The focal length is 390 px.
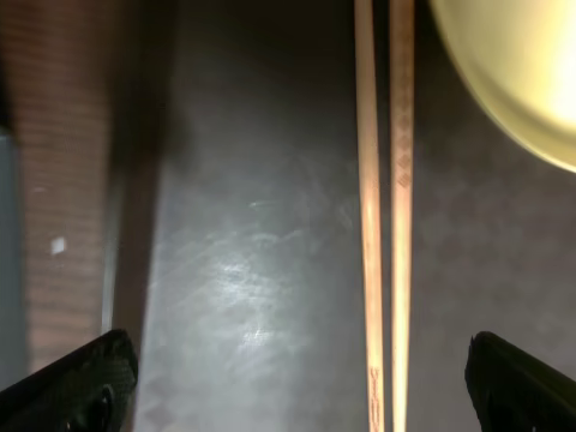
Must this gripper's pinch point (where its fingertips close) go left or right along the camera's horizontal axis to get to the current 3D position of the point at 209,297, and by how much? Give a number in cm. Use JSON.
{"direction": "left", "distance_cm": 3.3}

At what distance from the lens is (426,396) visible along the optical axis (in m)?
0.189

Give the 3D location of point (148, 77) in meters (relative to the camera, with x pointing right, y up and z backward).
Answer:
(-0.046, 0.045, -0.128)

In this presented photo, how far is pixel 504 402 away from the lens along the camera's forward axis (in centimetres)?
8.0

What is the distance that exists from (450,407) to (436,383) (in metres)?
0.020

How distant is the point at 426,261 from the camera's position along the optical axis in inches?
6.34

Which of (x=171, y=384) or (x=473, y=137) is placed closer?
(x=473, y=137)

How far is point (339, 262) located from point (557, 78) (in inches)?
4.08

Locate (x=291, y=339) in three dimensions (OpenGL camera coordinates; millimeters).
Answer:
(1, -54, -170)

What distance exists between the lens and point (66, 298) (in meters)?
0.154

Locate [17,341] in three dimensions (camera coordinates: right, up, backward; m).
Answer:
(-0.109, -0.051, -0.158)

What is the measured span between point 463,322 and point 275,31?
5.70 inches

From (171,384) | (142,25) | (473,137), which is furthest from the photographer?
(171,384)

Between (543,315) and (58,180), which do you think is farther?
(543,315)

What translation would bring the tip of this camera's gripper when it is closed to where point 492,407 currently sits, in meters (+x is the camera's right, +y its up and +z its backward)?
(0.044, -0.009, 0.011)

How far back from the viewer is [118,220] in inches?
5.69

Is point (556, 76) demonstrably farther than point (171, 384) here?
No

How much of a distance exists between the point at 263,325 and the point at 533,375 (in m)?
0.112

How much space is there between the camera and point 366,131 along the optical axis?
0.459 ft

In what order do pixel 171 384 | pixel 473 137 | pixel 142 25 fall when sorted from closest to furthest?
pixel 142 25 < pixel 473 137 < pixel 171 384

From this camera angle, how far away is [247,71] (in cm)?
13.0

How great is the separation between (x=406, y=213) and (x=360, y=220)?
1.8 cm

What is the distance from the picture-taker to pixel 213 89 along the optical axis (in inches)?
5.16

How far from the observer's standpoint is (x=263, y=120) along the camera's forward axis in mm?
136

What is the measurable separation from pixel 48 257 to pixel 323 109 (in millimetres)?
115

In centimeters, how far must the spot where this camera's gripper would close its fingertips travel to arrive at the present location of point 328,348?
8.4

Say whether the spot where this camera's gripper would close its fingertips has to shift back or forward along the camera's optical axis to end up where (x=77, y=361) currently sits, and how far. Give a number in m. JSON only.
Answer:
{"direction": "back", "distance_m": 0.019}
